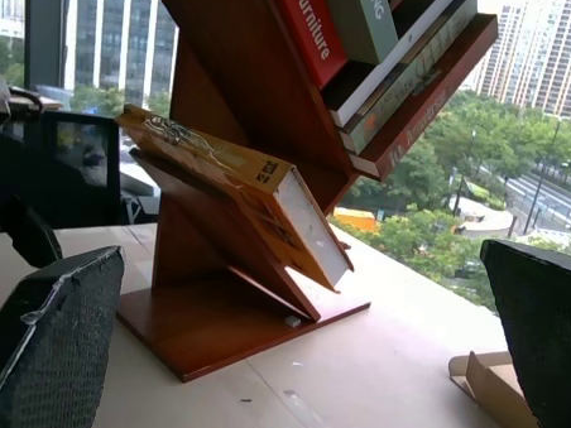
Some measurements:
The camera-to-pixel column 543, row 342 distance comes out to 8.2 cm.
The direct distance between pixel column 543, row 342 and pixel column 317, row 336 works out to 47.7 cm.
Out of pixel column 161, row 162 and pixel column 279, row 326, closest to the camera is pixel column 161, row 162.
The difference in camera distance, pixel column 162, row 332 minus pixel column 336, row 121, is 7.1 cm.
